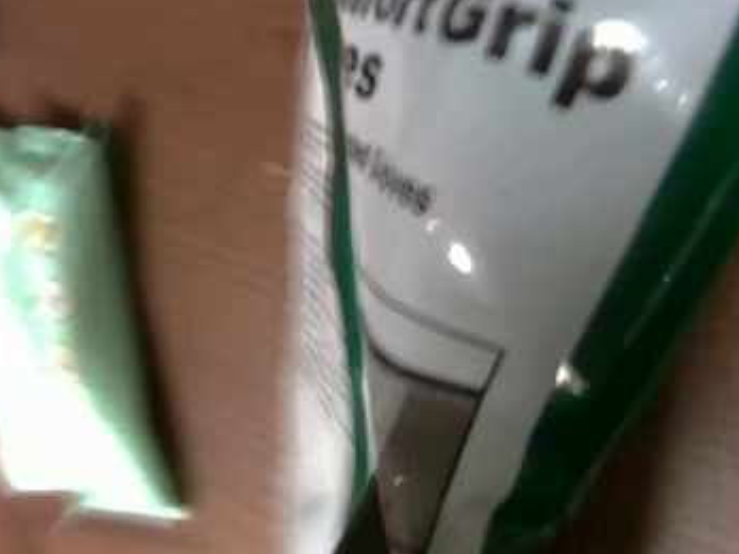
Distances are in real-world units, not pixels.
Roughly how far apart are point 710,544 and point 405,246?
11.8 centimetres

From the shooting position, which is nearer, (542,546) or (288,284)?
(542,546)

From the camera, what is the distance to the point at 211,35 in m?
0.192

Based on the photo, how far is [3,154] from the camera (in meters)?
0.212

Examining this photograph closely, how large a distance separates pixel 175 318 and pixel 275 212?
0.172 feet

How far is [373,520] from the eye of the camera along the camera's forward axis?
79 mm

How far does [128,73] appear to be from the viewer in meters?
0.209

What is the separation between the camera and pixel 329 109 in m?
0.174

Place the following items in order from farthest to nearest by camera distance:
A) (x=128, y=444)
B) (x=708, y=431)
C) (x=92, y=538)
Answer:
(x=92, y=538) > (x=128, y=444) > (x=708, y=431)

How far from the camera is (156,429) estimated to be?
22.9 centimetres

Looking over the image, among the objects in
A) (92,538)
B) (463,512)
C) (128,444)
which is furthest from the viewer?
(92,538)

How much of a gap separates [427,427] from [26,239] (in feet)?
0.540

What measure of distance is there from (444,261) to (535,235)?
0.036 feet

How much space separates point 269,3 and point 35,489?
179 mm

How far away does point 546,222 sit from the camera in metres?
0.079

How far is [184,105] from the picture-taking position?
0.201m

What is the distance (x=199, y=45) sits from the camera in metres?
0.194

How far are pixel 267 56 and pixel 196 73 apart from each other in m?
0.024

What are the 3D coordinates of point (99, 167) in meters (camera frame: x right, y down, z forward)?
(-0.079, -0.032, 0.207)

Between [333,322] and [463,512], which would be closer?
[463,512]

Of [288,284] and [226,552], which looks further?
[226,552]

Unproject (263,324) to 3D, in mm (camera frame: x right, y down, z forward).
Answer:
(-30, 14, 201)

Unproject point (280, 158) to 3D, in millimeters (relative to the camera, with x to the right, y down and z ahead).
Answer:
(-24, -32, 188)
